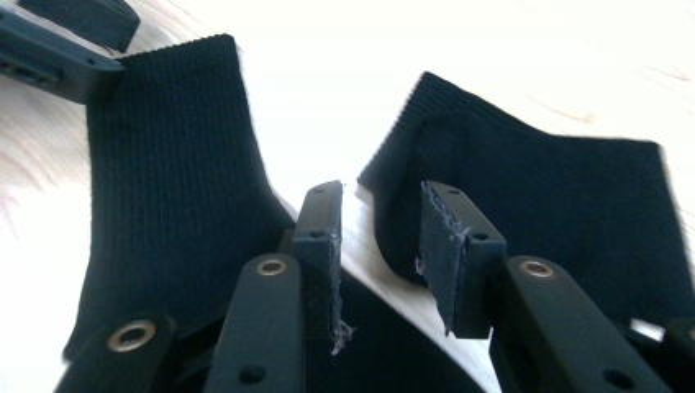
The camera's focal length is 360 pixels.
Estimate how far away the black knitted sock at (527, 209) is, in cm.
14.9
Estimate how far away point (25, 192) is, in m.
0.154
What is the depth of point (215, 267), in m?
0.143
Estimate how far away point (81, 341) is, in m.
0.132
